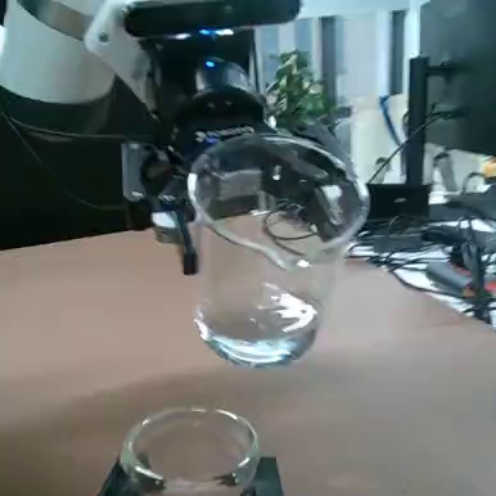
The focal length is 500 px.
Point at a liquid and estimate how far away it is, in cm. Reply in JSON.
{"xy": [271, 334], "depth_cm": 30.8}
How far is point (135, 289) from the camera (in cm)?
83.2
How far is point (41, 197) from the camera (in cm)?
122.6
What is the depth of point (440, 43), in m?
1.058
